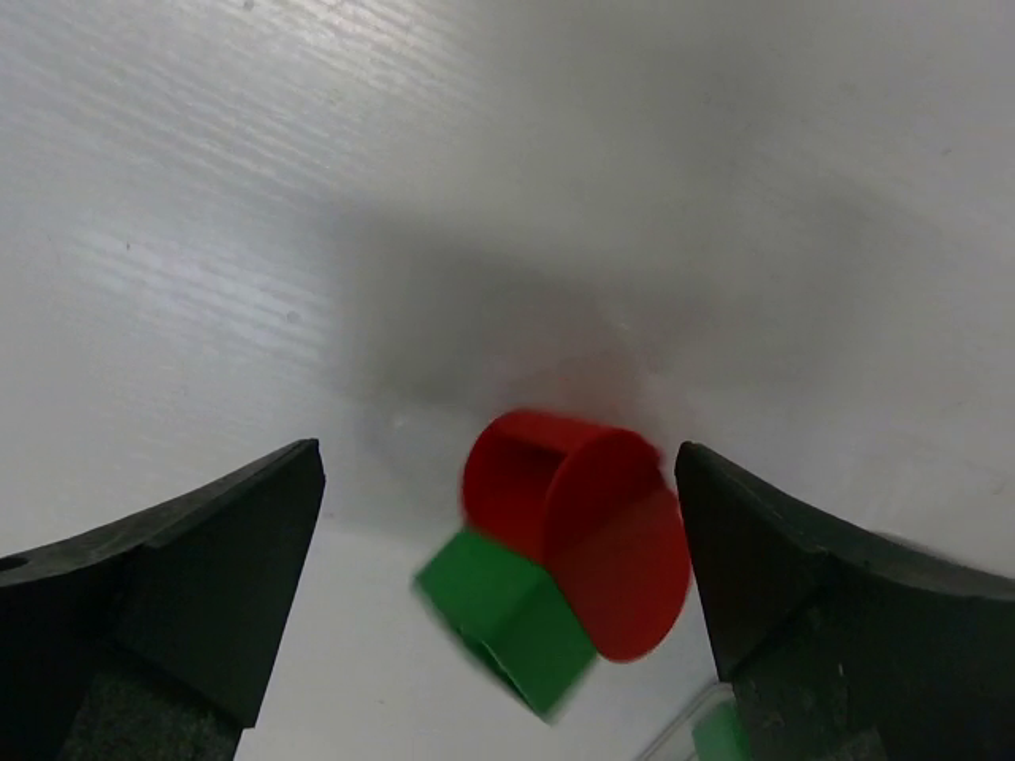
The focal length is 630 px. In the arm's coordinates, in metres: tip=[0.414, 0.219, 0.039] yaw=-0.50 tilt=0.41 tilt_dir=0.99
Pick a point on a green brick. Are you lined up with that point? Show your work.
Green brick: pixel (495, 598)
Spot straight below the gripper: (497, 442)
Offset right in the picture ~ 0.000 m
Offset up in the picture ~ -0.021 m
Picture right, in the arm's axes = (cos(yaw), sin(yaw)) = (cos(-0.50), sin(-0.50)) = (0.878, -0.479)
Picture up, in the arm's axes = (-sin(yaw), cos(yaw)) = (0.479, 0.878)
Move = offset right * picture right + offset up * picture up = 0.000 * (0.878, -0.479) + (-0.021) * (0.479, 0.878) = (-0.010, -0.018) m
Target = tip + move = (0.414, 0.219) + (-0.010, -0.018) = (0.404, 0.201) m
Length of the move = sqrt((-0.010)**2 + (-0.018)**2) = 0.021 m
Lined up (within 0.02 m)? 0.021 >= 0.02, so no
